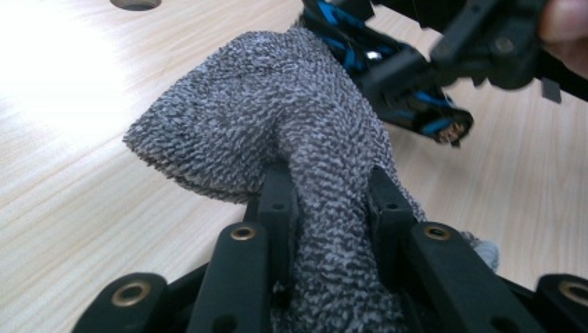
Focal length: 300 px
### Determine the distance from the cloth at (264, 104) to pixel (262, 125). Use cm. Digits only.
0.7

### What's the 3D distance pixel (480, 100) to pixel (2, 135)? Use cm. Digits only.
41.6

### Compared with pixel (118, 168), is pixel (262, 125) closer to the camera?
Yes

### From pixel (32, 32), how far is pixel (448, 218)? Use cm. Digits only.
37.4

### Tell me the distance from the viewpoint to the cloth at (264, 104). Use cm. Digits only.
9.8

### Pixel (167, 233) to pixel (118, 168), how far? Use cm. Digits only.
5.9

### What's the distance from my viewpoint to pixel (167, 233)? Use cm. Digits only.
17.7

### How much distance separates the camera from pixel (480, 100)? Use cm. Digits only.
32.4

